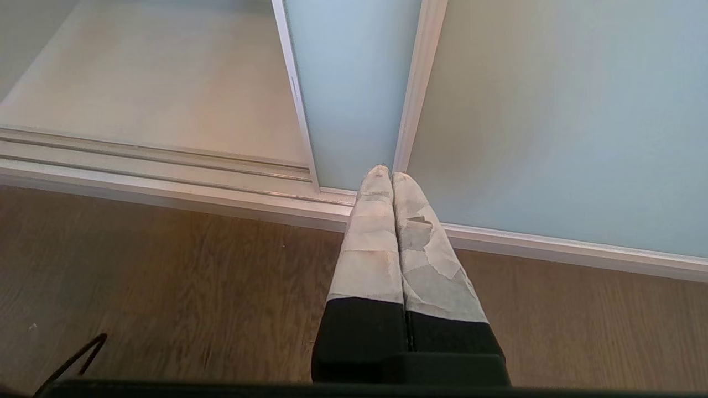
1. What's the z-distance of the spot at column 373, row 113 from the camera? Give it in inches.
Roughly 18.6 in.
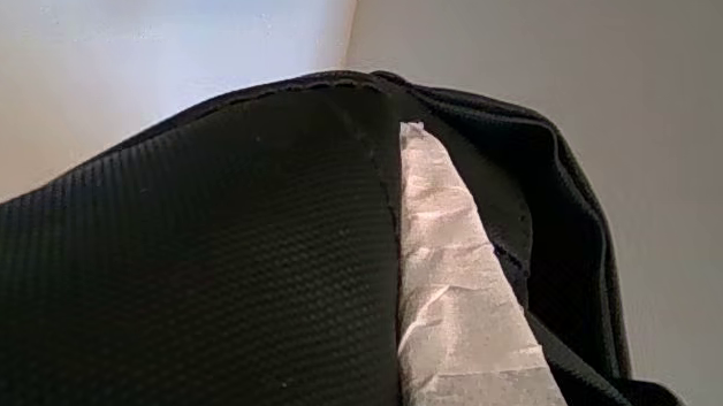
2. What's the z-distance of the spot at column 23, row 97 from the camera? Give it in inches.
Roughly 22.5 in.
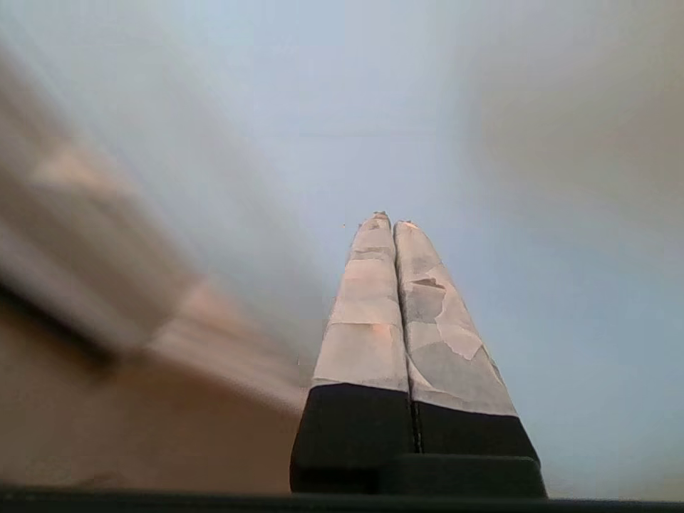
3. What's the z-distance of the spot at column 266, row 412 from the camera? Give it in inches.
Roughly 39.8 in.
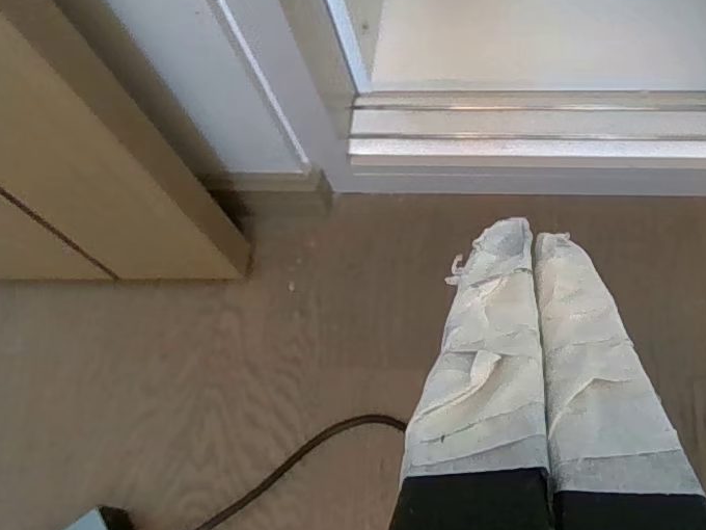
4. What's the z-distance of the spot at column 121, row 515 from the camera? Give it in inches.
Roughly 28.8 in.
